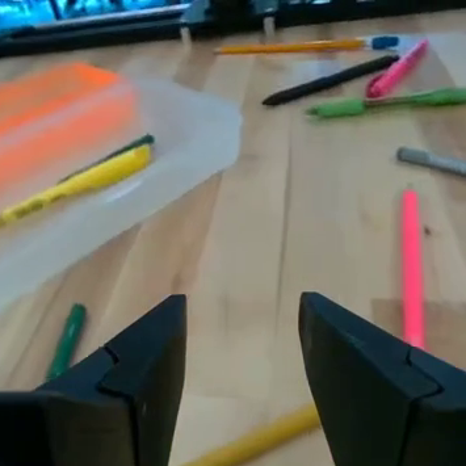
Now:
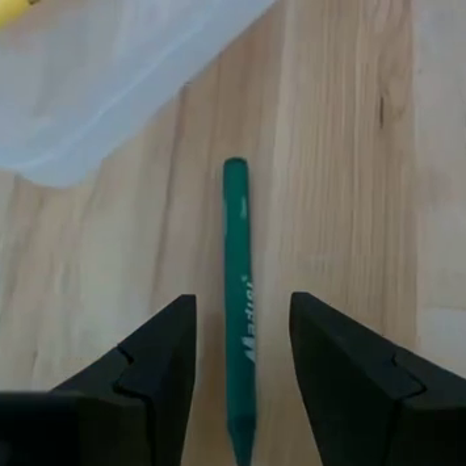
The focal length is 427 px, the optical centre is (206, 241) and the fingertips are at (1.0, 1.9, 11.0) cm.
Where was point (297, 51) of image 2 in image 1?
[137, 251]
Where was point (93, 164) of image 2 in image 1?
out of view
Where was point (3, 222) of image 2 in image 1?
out of view
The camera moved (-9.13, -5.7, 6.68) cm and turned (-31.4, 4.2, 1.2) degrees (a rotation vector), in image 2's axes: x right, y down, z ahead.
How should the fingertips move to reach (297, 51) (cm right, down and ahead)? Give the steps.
In image 1: (137, 251)
Lens distortion: small
Without the rotation = (137, 251) rotated by (31.4, -4.2, -1.2) degrees = (88, -6)
Parallax in x = 88 - 297 = -209 px
Pixels from centre = 88 - 206 = -118 px
Depth = (focal length * move right - pixels from centre * move ahead) / parallax = (427 * (-9.13) - (-118) * 6.68) / (-209) = (-3898.51 - (-788.24)) / (-209) = -3110.27 / (-209) = 14.9 cm
Right of the camera = (x - centre x) * depth / focal length = (297 - 206) * 14.9 / 427 = 3.2 cm
Down from the camera = (y - centre y) * depth / focal length = (51 - 241) * 14.9 / 427 = -6.6 cm
Offset = (right, down, depth) - fingertips = (3.2, -6.6, 14.9) - (1.0, 1.9, 11.0) = (2.2, -8.5, 3.9) cm
Would closing now pinch that exact spot? no
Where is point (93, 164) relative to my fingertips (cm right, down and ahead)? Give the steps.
In image 1: out of view, so can't triangulate
Estimated depth ~ 14.1 cm
Right of the camera = (x - centre x) * depth / focal length = (93 - 206) * 14.1 / 427 = -3.7 cm
Down from the camera = (y - centre y) * depth / focal length = (164 - 241) * 14.1 / 427 = -2.5 cm
Offset = (right, down, depth) - fingertips = (-3.7, -2.5, 14.1) - (1.0, 1.9, 11.0) = (-4.7, -4.4, 3.1) cm
Would closing now pinch that exact spot? no
